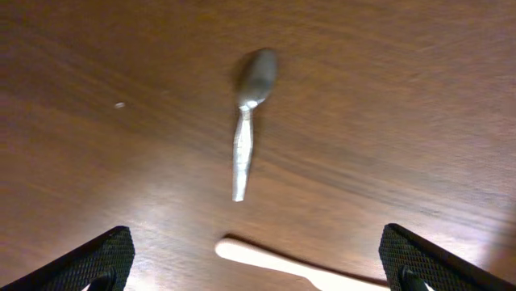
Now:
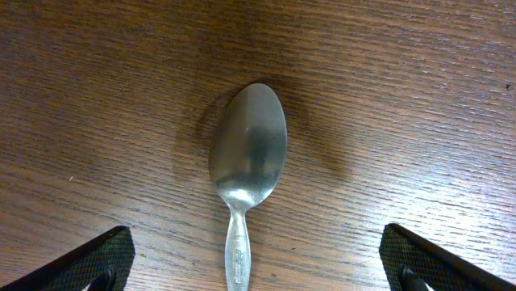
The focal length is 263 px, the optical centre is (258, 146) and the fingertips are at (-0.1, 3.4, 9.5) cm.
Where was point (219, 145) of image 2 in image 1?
[242, 80]
